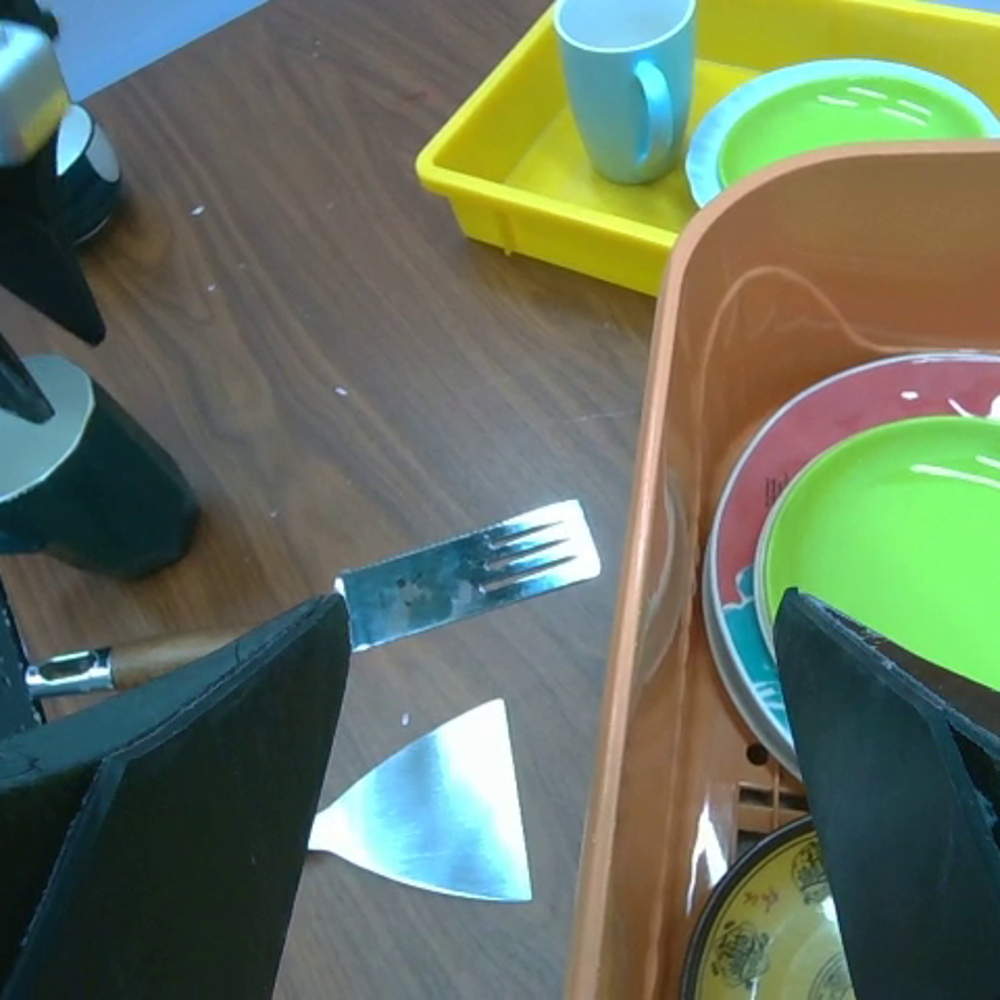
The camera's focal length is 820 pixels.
<question>To grab the mug located at (626, 51), do I steer left or right? Reply in plain English.</question>
<answer>From what I can see, right.</answer>
<question>Where does the yellow plate located at (765, 942) sit, left or right, with respect to the gripper? Reply in plain English.</question>
<answer>Looks like right.</answer>
<question>Is the mug located at (626, 51) still farther away than 80 centimeters along the line the tool tip is pointing? Write 1 for yes and 0 for no.</question>
<answer>0</answer>
